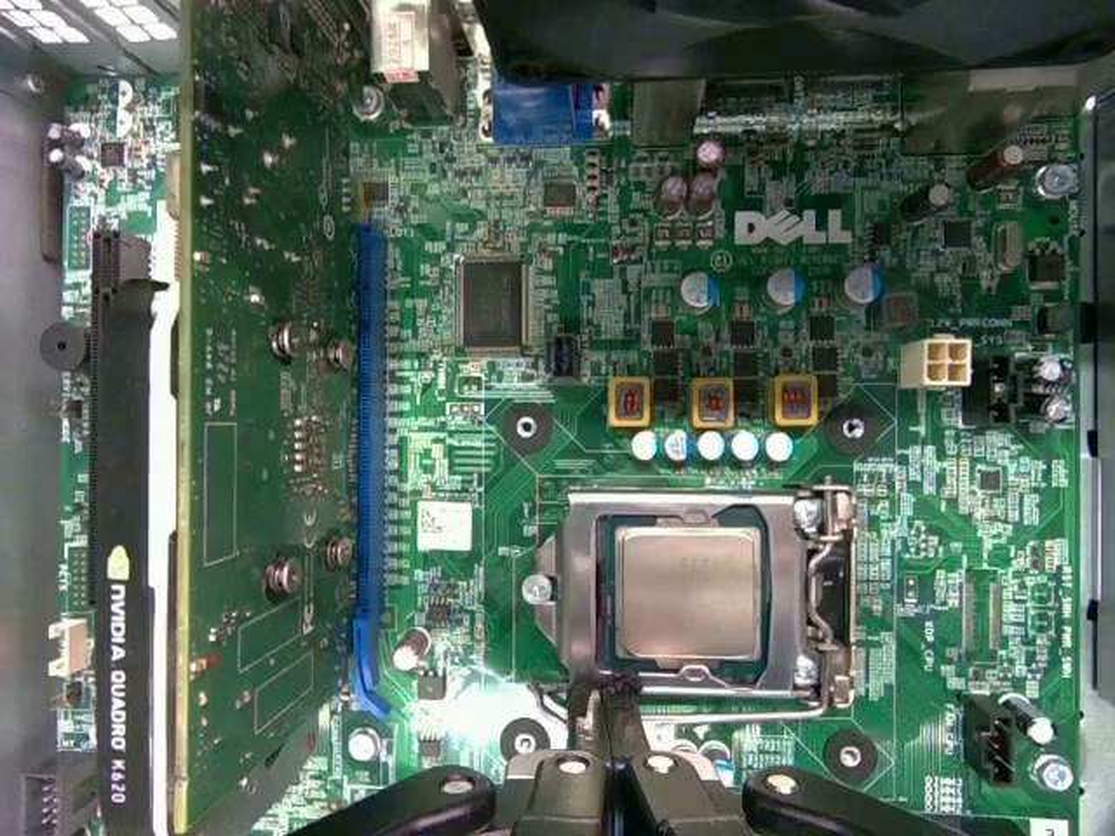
<question>If a detector's box slid from the graphics card at [229, 438] onto the cpu by mistake, did it slide left or right?</question>
<answer>Right.</answer>
<question>Sweeping a vertical line from the image's left edge toward its right, would it reach the graphics card at [229, 438] before the cpu?</question>
<answer>Yes.</answer>
<question>Sliding the camera sideways to get the metal-framed socket out of the shot quickest, which way should it move, right or left?</question>
<answer>Left.</answer>
